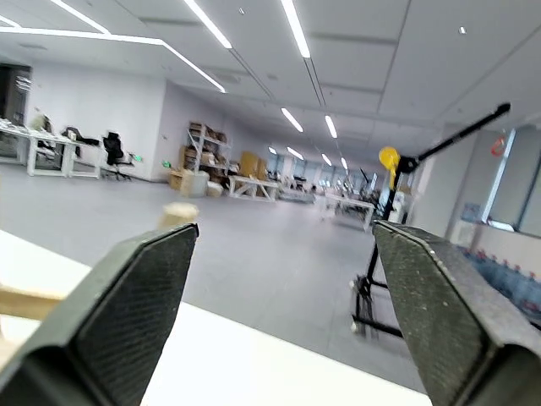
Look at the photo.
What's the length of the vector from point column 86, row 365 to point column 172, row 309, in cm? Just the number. 3.3
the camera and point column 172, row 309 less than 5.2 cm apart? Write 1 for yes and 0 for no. 0
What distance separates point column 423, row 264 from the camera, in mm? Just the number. 70
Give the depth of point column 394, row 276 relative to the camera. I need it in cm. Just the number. 8.8
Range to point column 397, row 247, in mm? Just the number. 84
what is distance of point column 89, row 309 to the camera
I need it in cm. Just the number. 5.1
